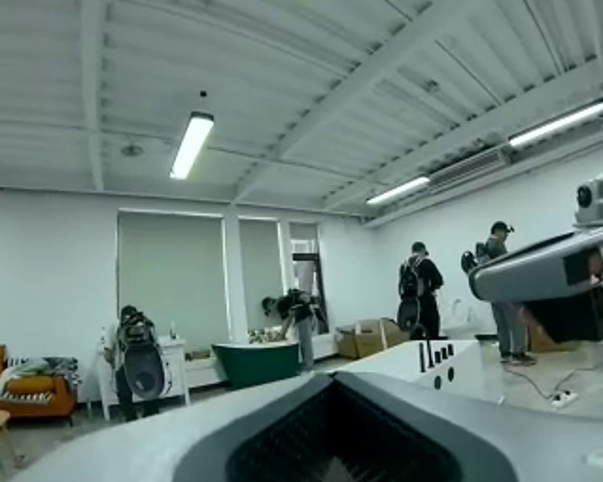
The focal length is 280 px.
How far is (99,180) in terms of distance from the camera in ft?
10.402

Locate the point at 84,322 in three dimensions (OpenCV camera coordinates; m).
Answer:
(-2.830, 1.049, 3.205)

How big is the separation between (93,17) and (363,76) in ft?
6.401

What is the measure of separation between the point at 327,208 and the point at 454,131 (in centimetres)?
266.1

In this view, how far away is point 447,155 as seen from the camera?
13.002 ft

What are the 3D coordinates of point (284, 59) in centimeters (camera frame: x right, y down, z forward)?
(-15.4, -144.3, 205.3)

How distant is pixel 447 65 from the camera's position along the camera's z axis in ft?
7.022

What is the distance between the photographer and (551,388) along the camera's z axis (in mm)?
1868

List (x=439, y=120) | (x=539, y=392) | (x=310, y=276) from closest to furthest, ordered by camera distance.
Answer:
1. (x=539, y=392)
2. (x=439, y=120)
3. (x=310, y=276)

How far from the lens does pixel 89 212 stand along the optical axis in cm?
354.1

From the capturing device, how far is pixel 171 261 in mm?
4129

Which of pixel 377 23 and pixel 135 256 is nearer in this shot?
pixel 377 23

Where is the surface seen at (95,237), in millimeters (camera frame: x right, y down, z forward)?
(-2844, -47, 3533)

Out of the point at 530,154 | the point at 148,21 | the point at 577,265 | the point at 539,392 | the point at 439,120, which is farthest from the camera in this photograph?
the point at 530,154

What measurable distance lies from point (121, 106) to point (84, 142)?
849mm

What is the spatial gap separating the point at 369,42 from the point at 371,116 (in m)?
1.049

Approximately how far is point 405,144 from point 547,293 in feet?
12.808

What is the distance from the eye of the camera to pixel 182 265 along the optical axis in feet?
13.804

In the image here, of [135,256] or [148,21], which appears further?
[135,256]

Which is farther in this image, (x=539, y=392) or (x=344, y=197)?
(x=344, y=197)

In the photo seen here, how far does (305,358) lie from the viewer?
13.573 feet

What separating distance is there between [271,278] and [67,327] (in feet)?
10.303

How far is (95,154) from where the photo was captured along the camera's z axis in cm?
260.3
